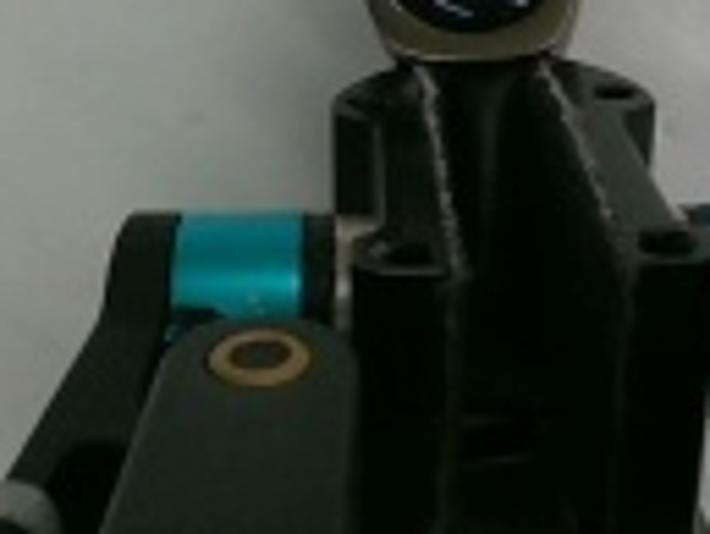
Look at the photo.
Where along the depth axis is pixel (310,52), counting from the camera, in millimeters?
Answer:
About 121 mm.
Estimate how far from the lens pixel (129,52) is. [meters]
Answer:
Looks like 0.12 m.
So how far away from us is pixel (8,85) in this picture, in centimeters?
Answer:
It's about 12 cm away.
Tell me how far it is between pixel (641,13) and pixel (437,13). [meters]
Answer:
I get 0.04 m.
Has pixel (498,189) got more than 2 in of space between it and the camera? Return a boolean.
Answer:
True
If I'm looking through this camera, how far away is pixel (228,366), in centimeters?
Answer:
7 cm from the camera.
